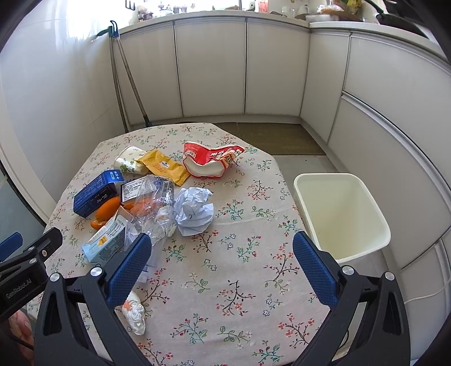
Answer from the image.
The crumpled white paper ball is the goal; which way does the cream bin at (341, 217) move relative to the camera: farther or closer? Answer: closer
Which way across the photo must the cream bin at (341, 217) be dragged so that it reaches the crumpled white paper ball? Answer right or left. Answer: left
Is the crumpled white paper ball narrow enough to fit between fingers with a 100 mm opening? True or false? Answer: True
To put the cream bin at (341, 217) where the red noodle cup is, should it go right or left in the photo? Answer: left
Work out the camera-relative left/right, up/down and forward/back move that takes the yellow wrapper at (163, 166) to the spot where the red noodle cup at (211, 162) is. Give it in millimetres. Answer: 118 to the right, 0 up and 55 back
